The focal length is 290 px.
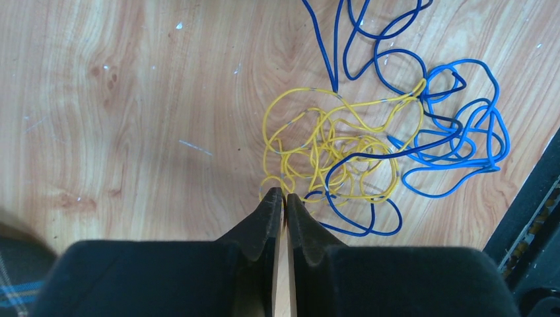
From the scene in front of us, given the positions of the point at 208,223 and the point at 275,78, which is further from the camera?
the point at 208,223

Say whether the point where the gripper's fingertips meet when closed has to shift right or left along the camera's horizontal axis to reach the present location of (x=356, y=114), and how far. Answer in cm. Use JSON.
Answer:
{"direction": "right", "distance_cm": 4.4}

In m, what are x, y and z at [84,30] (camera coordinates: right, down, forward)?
(-0.115, -0.075, 0.161)

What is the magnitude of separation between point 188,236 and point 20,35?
15.5 centimetres

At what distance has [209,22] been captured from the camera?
159 millimetres

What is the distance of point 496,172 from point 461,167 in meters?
0.04

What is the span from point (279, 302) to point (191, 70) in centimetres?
17.6

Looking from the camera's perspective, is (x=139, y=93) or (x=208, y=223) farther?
(x=208, y=223)

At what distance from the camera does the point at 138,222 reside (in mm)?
198

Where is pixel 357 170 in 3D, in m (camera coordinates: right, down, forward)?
(0.047, 0.006, 0.184)

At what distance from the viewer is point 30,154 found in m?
0.18

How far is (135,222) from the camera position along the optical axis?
0.20m

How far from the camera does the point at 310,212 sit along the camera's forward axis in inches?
7.64

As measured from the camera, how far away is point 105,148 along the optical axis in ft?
0.60

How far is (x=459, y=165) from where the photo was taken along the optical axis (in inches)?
6.60

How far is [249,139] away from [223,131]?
0.056 feet

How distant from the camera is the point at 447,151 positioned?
180 mm

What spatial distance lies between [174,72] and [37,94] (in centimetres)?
8.7

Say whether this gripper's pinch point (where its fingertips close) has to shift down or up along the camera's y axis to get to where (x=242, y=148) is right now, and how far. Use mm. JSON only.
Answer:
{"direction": "up", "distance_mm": 26}

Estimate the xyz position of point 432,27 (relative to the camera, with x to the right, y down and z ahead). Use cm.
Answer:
(8.3, -7.5, 15.9)

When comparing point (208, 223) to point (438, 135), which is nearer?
point (438, 135)

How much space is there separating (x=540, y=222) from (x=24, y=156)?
1.186 feet

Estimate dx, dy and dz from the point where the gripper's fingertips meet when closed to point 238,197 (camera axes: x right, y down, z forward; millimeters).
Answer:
(-31, 5, 42)

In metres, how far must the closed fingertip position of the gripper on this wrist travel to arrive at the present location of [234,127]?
0.06

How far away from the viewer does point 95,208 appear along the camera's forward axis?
0.20 m
